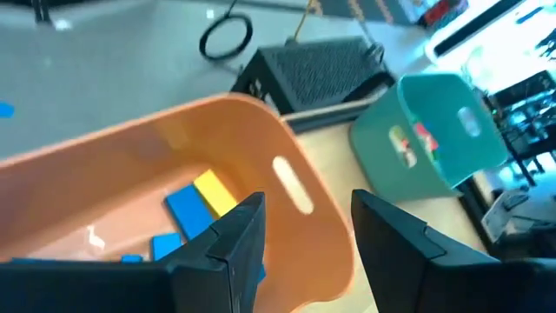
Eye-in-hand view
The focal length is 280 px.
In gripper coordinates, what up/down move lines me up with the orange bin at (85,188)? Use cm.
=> It's 4 centimetres down in the gripper's frame.
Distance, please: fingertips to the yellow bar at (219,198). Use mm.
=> 205 millimetres, roughly.
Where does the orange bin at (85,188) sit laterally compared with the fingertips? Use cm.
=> It comes to 16 centimetres left.
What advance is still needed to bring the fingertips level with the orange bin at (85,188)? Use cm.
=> 9 centimetres ahead.
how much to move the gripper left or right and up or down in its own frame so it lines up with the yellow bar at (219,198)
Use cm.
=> It's 8 centimetres left and 9 centimetres down.
